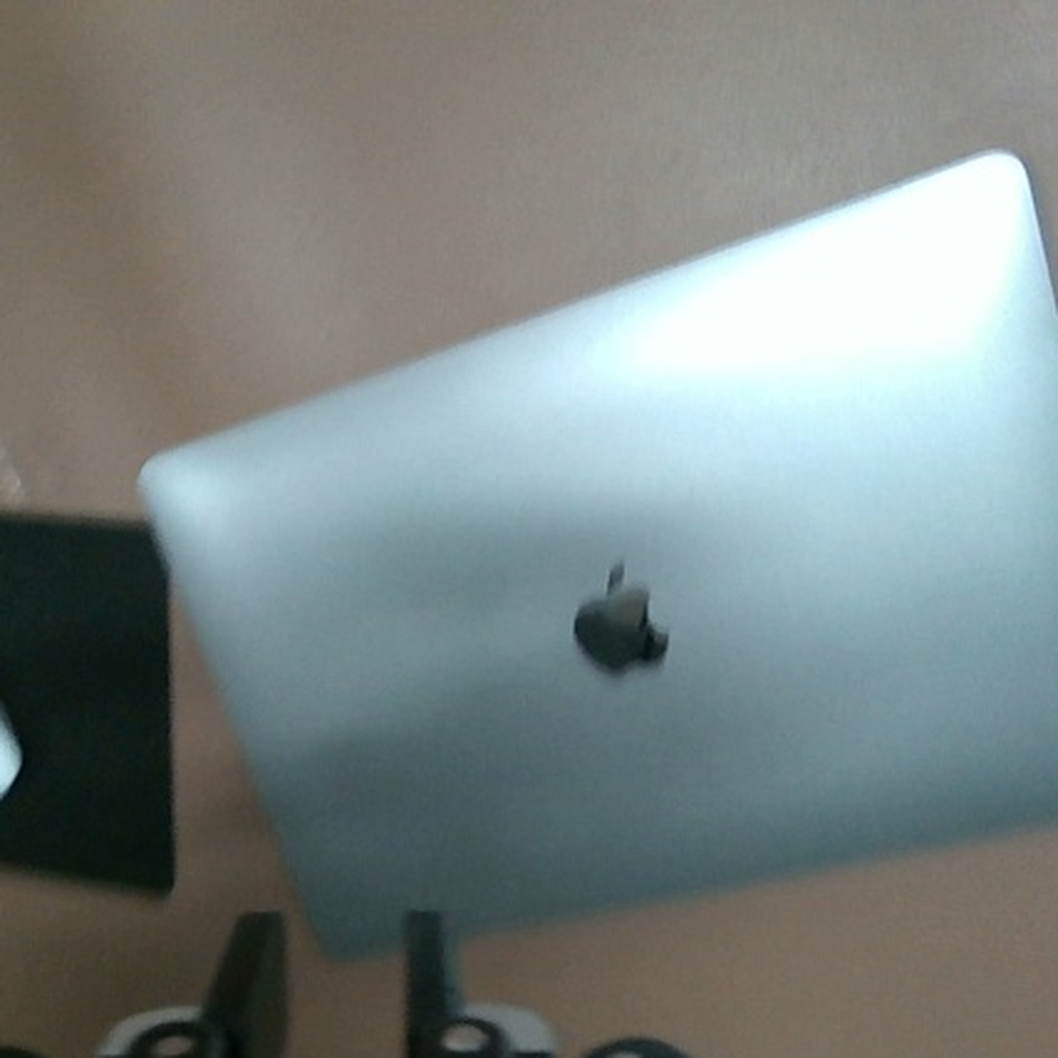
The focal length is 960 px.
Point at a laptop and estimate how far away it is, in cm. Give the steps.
Position in the image: (702, 581)
Edges: (578, 303), (711, 887)
Size in the image = sqrt((711 - 578)**2 + (887 - 303)**2) = 599 px
True size ~ 21.0 cm
Depth = focal length * true size / size in the image = 960 * 21.0 / 599 = 33.7 cm
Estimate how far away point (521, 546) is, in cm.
33.3
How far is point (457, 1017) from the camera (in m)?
0.122
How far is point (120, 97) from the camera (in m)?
0.336
